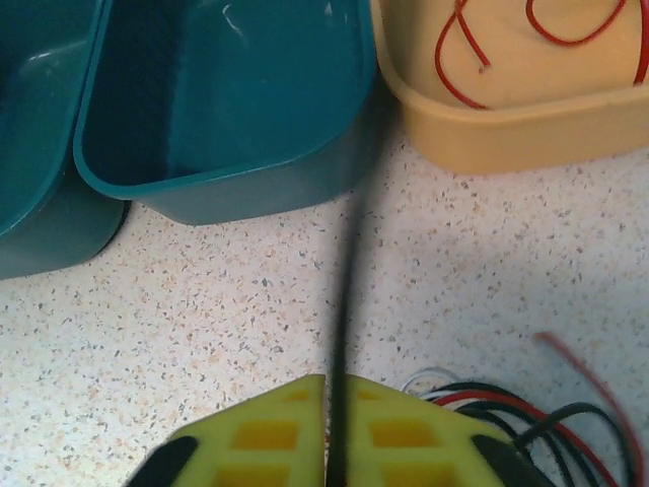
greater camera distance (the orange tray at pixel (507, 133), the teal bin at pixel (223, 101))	teal bin
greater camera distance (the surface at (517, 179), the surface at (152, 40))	surface at (152, 40)
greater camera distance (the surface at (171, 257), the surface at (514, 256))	surface at (171, 257)
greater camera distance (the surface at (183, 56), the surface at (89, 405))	surface at (183, 56)
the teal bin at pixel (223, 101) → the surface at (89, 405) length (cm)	21.1
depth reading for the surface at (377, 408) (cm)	7.3
